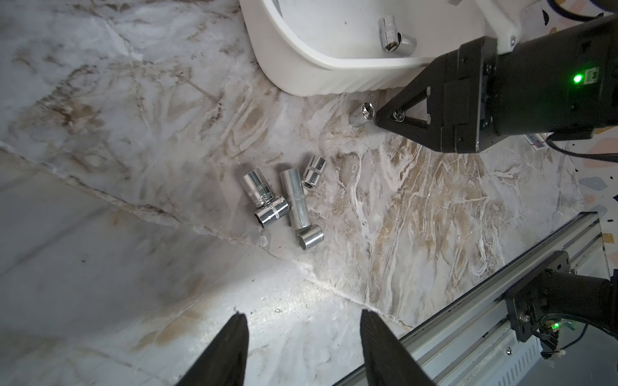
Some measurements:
depth of the lone socket at (361, 114)
[centimeters] Number only.
=> 21.3
Estimate how far point (324, 314) lies from the lone socket at (361, 114) in the physical scene. [centimeters] Number only.
=> 18.0
please estimate depth for point (324, 314)
[centimeters] Number only.
=> 19.6
If you measured from the camera, would point (139, 317) or point (494, 271) be closer?
=> point (139, 317)
